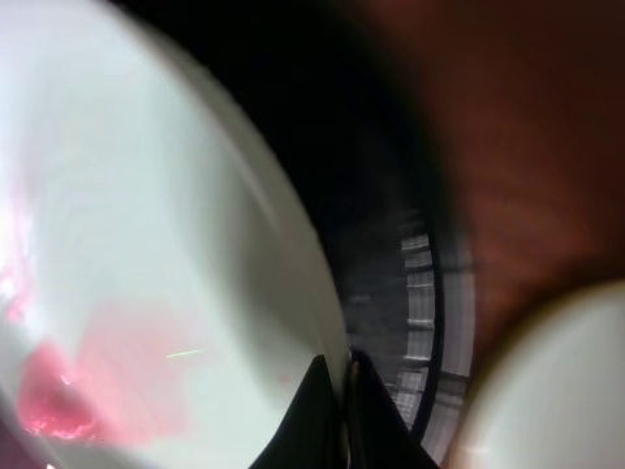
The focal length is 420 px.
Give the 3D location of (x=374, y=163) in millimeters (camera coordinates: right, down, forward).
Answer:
(30, -34, 201)

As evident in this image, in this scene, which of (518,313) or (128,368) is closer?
(128,368)

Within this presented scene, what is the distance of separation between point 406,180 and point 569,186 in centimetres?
8.9

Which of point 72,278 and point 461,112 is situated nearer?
point 72,278

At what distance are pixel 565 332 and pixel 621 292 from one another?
39 mm

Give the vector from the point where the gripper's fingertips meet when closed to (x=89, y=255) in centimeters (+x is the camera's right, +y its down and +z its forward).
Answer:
(-7.4, -2.8, 4.2)

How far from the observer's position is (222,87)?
0.188 metres

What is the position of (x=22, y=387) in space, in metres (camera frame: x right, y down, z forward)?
(-0.106, 0.056, 0.158)

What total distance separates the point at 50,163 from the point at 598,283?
256mm

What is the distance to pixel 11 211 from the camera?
0.470ft

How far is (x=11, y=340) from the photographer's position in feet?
0.516

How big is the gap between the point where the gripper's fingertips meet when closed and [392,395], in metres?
0.136

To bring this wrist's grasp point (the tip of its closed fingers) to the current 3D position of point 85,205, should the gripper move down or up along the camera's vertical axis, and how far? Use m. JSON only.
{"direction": "up", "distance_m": 0.043}

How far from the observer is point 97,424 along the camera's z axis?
0.153 metres

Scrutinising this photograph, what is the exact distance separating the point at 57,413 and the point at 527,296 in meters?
0.219

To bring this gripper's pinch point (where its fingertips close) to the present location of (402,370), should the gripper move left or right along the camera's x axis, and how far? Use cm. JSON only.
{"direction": "right", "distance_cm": 4.3}

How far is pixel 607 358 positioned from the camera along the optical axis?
0.221 meters

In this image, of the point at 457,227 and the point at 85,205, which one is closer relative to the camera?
the point at 85,205

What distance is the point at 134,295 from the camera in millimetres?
134

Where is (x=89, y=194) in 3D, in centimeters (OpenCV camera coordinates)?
(-6.7, -1.2, 12.9)

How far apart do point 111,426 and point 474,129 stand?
0.200 metres

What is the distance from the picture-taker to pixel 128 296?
0.444 feet

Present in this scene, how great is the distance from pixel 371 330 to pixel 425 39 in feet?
0.469

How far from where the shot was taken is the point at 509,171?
210 millimetres

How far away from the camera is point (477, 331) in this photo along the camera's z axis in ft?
0.713
